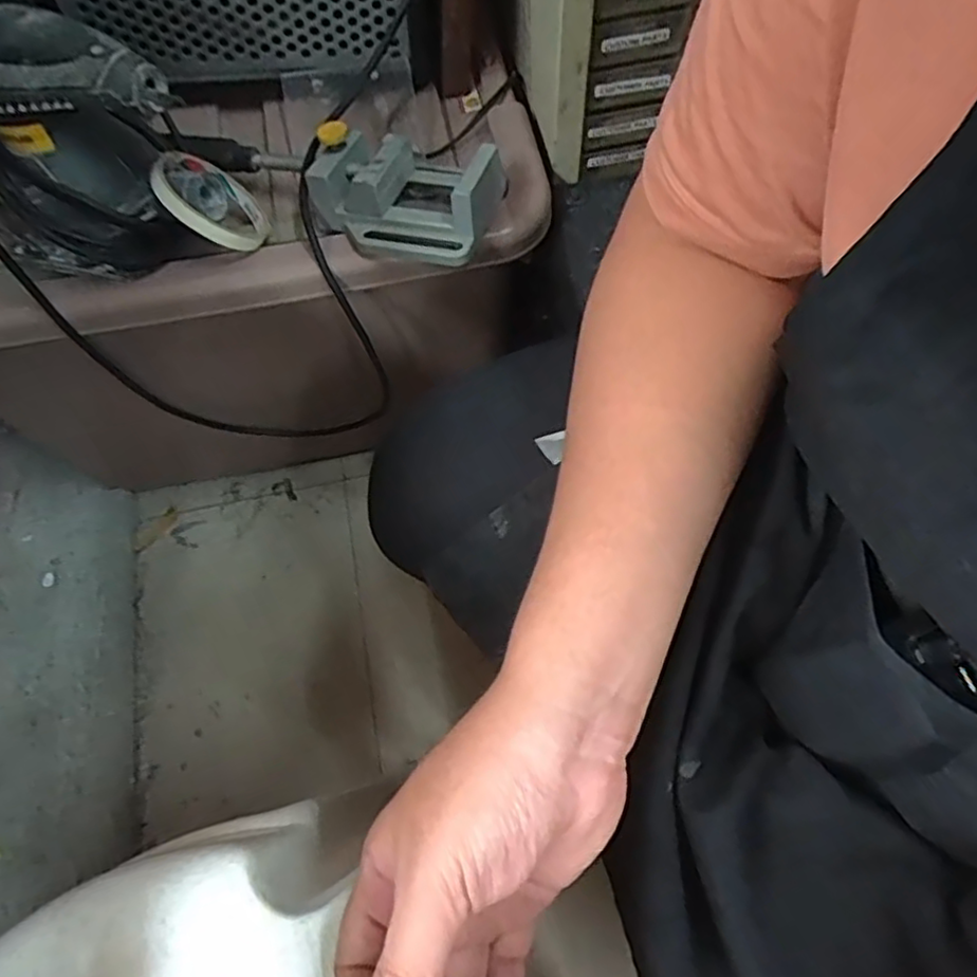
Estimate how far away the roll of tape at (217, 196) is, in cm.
53.4
